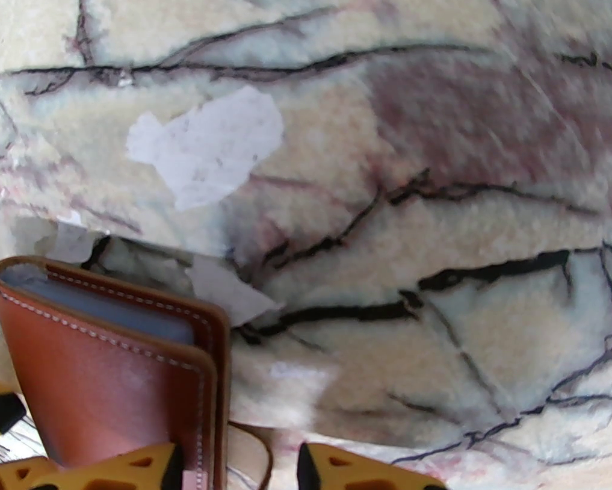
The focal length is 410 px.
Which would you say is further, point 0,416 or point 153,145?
point 0,416

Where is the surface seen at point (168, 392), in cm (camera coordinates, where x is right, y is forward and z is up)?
(-2.9, 7.9, -3.2)

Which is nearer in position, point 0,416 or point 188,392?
point 188,392

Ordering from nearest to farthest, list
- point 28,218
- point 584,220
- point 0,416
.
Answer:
point 584,220 → point 28,218 → point 0,416

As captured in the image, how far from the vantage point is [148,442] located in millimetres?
87

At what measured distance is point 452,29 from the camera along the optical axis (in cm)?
6.4

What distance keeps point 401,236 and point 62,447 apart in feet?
0.400

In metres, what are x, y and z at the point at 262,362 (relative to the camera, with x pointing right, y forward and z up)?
(-0.010, 0.098, -0.029)

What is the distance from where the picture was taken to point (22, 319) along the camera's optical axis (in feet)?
0.273

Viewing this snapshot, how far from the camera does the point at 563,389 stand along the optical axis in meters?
0.085

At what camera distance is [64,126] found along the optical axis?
0.085 meters

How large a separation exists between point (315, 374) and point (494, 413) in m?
0.051

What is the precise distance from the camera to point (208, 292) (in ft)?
0.306

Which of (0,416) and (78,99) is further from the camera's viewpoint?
(0,416)

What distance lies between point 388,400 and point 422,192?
52 mm

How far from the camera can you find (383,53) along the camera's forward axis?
68mm

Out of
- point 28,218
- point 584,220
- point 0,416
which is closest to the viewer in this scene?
point 584,220

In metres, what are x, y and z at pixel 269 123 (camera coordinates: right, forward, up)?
(-0.007, 0.077, 0.024)

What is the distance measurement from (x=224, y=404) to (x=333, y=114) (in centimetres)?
7.5

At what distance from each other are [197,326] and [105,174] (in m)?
0.043

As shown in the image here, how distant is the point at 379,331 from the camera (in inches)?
3.49

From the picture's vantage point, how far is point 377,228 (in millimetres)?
80

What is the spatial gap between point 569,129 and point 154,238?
97 millimetres
